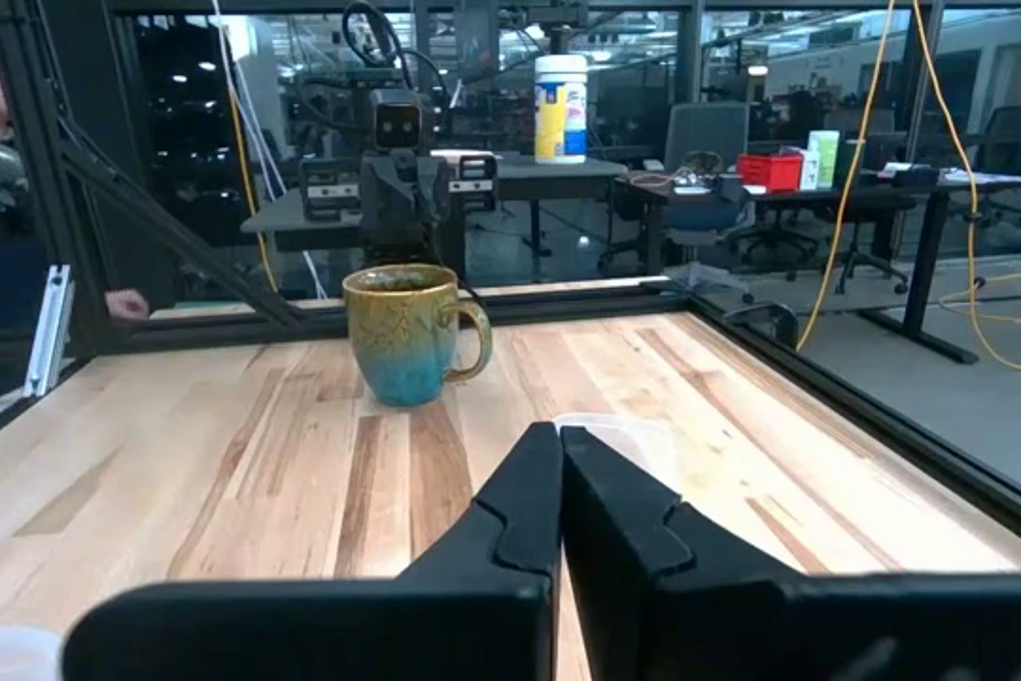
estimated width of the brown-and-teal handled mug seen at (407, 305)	11.9cm
